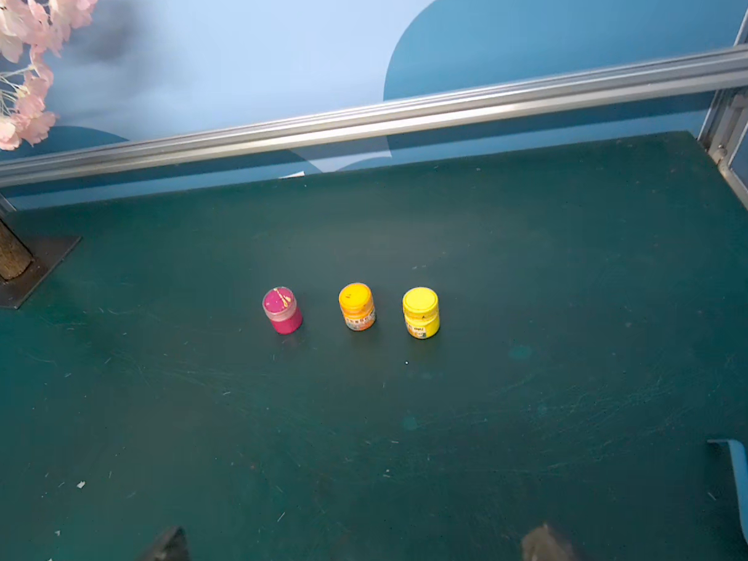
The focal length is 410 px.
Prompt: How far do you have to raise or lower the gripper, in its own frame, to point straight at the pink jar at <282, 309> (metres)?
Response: Down: 0.096 m

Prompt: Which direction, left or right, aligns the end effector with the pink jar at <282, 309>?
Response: Left

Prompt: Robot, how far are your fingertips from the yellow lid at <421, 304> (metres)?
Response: 0.310 m

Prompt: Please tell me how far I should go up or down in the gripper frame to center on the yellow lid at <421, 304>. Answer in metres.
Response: Down: 0.076 m

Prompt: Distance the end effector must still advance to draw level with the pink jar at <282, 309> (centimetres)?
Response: 32.6 cm

